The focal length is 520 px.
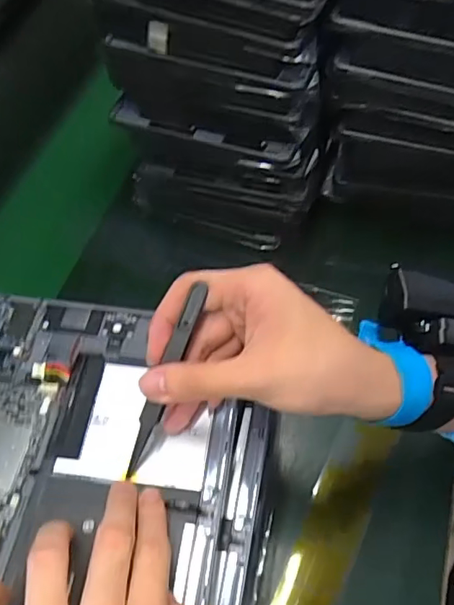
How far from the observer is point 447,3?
384 millimetres

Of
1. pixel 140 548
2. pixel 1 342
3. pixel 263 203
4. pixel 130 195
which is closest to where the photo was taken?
pixel 140 548

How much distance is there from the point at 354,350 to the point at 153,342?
0.349 feet

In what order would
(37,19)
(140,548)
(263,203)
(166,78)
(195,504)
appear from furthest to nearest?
(37,19) → (263,203) → (166,78) → (195,504) → (140,548)

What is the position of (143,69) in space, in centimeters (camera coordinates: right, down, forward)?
(-6.5, -18.1, 45.5)

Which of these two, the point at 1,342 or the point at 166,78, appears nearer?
the point at 1,342

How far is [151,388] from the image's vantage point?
27.2cm

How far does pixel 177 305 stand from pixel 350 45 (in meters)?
0.26

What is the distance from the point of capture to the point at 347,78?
437 mm

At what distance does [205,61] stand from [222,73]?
16mm

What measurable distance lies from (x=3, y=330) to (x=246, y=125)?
0.26 metres

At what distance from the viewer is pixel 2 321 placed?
35.1cm

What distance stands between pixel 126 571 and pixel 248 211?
15.08 inches

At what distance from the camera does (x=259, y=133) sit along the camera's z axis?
1.519 ft

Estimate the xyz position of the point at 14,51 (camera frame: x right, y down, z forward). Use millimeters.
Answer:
(-323, -374, 887)

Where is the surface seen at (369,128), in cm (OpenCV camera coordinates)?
(12.3, -14.4, 46.9)

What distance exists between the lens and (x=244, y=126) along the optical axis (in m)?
0.46

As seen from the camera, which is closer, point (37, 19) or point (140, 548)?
point (140, 548)

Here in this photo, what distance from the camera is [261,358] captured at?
0.861 ft

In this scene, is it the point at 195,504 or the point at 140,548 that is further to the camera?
the point at 195,504

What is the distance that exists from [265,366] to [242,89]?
26.0 centimetres

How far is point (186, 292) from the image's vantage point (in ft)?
0.94

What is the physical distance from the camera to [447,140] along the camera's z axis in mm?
450
